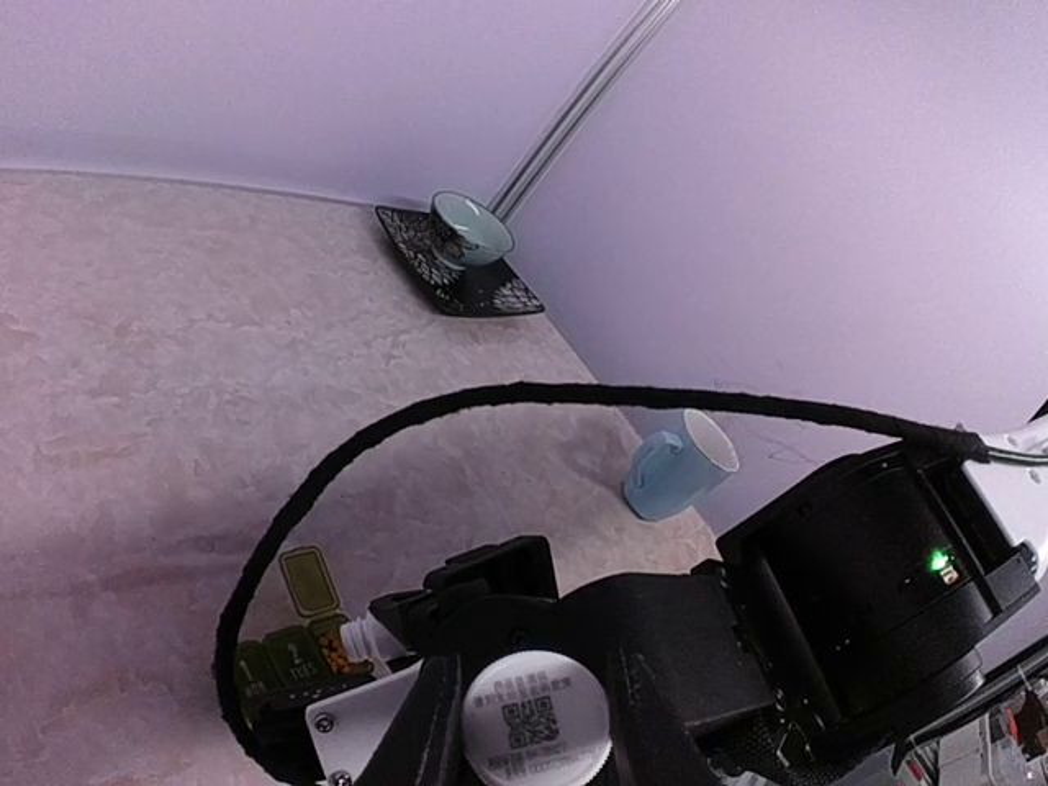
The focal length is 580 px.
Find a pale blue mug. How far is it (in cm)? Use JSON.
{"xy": [678, 465], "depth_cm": 55.4}
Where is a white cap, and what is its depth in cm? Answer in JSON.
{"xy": [536, 724], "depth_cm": 7.7}
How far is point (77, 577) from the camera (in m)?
0.237
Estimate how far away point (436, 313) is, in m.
0.642
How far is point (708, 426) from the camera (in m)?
0.599
